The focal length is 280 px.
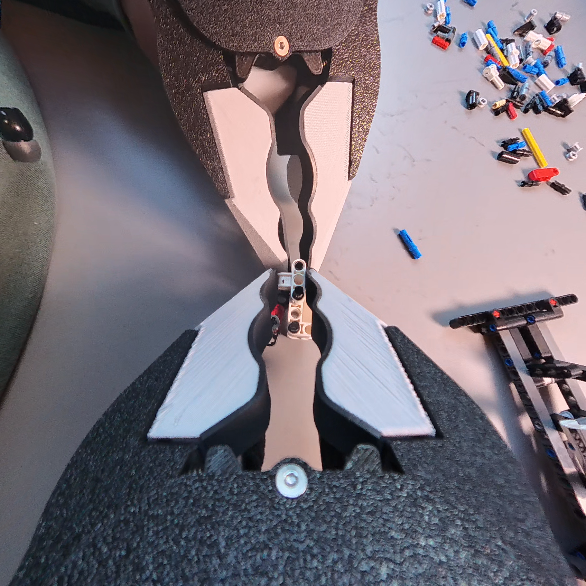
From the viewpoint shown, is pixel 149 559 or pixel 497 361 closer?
pixel 149 559

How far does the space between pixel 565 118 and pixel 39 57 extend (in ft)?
1.444

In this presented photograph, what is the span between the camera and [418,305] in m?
0.196

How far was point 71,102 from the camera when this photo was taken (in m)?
0.195

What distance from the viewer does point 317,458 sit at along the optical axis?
16.0 centimetres

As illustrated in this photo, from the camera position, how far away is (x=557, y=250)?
0.743 feet

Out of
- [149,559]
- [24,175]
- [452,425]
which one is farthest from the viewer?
[24,175]

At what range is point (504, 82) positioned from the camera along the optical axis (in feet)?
0.880

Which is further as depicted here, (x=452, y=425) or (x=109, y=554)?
(x=452, y=425)

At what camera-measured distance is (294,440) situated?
16.1 cm

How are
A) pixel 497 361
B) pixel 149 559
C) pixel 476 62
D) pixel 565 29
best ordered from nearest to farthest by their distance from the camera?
pixel 149 559, pixel 497 361, pixel 476 62, pixel 565 29

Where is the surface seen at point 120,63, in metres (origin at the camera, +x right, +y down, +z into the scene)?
(-0.125, -0.166, 0.209)

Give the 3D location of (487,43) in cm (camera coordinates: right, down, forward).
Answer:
(18.4, -23.5, 26.9)

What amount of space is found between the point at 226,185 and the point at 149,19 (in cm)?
9.1

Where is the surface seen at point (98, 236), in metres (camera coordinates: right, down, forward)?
(-0.120, -0.034, 0.175)

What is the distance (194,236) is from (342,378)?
14.6cm

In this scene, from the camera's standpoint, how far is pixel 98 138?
0.628 ft

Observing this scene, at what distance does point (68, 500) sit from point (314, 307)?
98mm

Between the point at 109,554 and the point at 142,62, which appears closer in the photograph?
the point at 109,554

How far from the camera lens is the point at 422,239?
21.0 cm

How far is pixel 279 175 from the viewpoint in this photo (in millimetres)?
205

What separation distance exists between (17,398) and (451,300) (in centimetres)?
27.0

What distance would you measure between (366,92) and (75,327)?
195 millimetres
